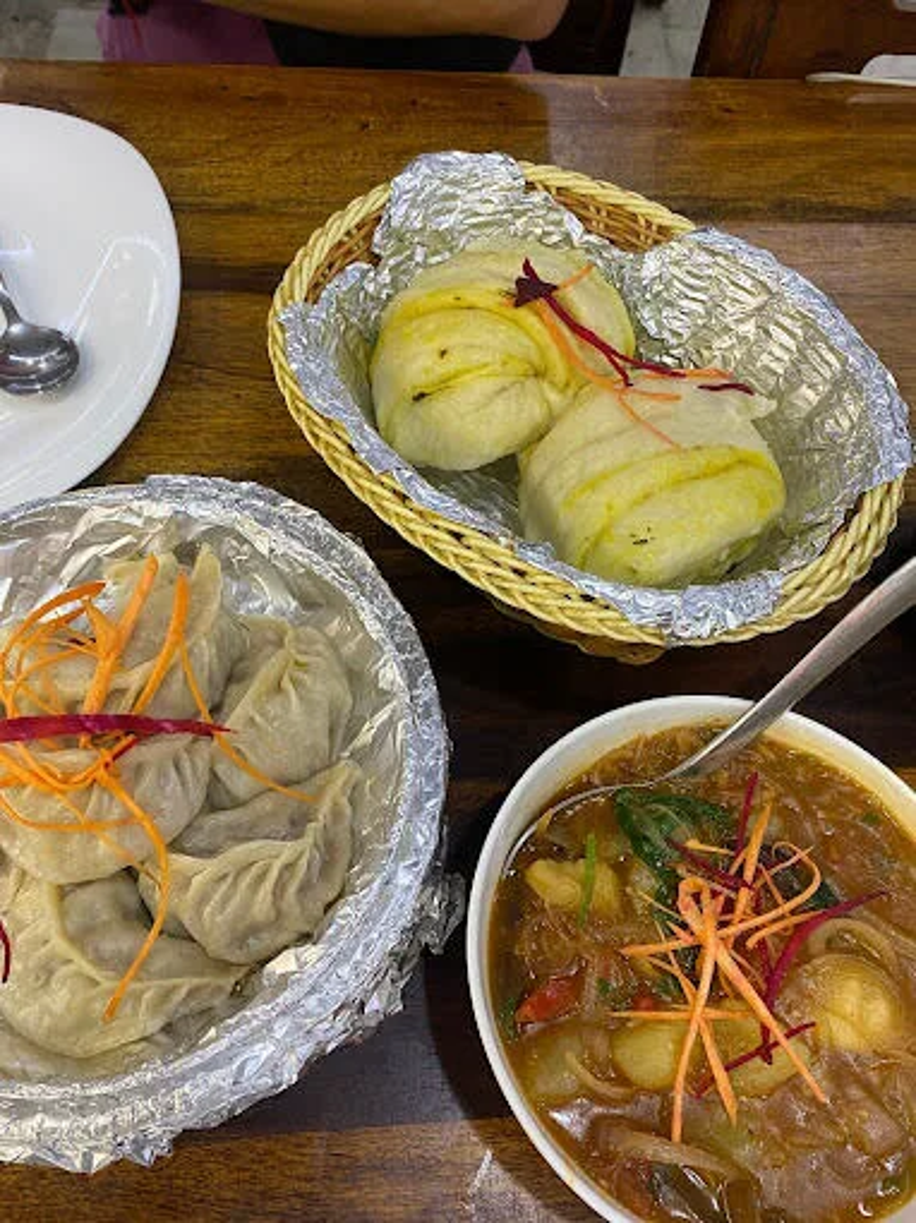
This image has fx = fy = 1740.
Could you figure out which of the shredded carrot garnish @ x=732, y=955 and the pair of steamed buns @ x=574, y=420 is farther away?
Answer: That's the pair of steamed buns.
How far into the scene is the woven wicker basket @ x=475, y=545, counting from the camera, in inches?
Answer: About 23.3 inches from the camera.
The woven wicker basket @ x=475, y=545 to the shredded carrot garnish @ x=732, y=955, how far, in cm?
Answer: That's roughly 16.1 centimeters.
